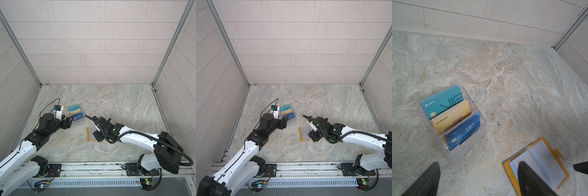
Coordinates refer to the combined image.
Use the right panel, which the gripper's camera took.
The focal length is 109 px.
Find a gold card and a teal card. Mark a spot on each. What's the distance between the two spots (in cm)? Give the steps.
Gold card: at (452, 115), depth: about 22.8 cm
Teal card: at (442, 103), depth: about 22.9 cm
Gap in the image plane: about 3.2 cm
Depth gap = 22.9 - 22.8 = 0.1 cm
Total distance = sqrt(gap in the image plane^2 + depth gap^2) = sqrt(3.2^2 + 0.1^2) = 3.2 cm
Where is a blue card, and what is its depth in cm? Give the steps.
Location: (464, 130)
Opposite edges: (447, 143), (479, 119)
Size in the image = sqrt((479 - 447)^2 + (143 - 119)^2) = 40 px
Actual size: about 8.7 cm
Distance = focal length * actual size / size in the image = 109 * 8.7 / 40 = 23.7 cm
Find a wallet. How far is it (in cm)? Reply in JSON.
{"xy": [546, 159], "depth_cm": 29.4}
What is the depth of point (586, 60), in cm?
61.9
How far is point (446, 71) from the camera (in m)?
0.364
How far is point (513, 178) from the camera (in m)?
0.247
